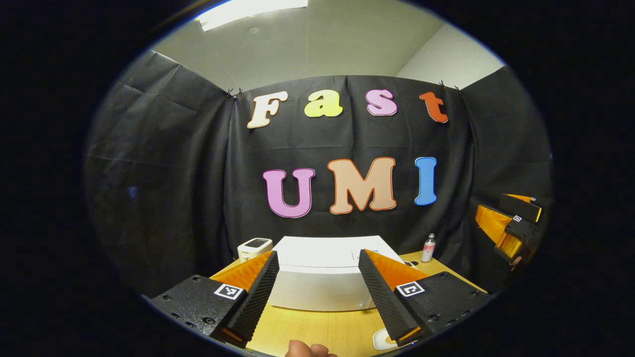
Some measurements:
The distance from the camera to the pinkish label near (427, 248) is 0.56 m.
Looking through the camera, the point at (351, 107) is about 0.79 m away.
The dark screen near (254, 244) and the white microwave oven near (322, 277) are 0.46 m apart.
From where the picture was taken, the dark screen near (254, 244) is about 0.66 m away.
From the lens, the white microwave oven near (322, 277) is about 0.33 m away.
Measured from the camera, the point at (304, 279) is 0.33 m away.
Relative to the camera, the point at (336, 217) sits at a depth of 0.77 m.
